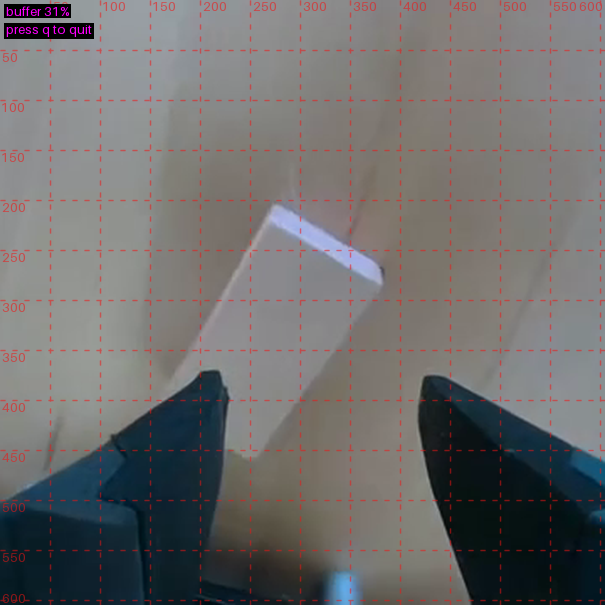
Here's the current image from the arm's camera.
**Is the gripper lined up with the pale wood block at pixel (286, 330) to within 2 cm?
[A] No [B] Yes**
[B]

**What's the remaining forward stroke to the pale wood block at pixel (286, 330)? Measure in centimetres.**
3.0 cm.

